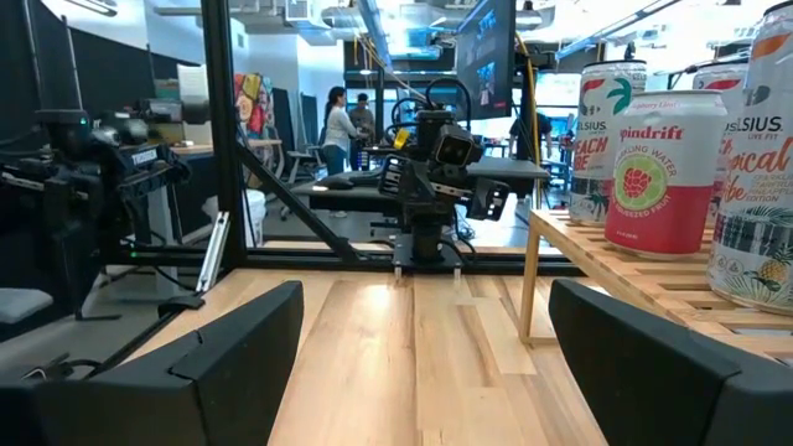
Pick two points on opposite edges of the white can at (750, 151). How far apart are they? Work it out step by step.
Physical span: about 13.5 cm
Edge pixels: (750, 56), (750, 305)
Span in the image = 305 - 56 = 249 px
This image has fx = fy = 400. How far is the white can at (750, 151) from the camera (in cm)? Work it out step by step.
Distance from the camera = focal length * physical span / span in the image = 400 * 13.5 / 249 = 21.7 cm
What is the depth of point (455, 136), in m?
0.56
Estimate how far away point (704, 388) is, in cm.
6.0
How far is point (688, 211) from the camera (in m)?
0.28
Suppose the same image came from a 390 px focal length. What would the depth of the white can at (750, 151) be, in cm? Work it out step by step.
Distance from the camera = focal length * physical span / span in the image = 390 * 13.5 / 249 = 21.1 cm
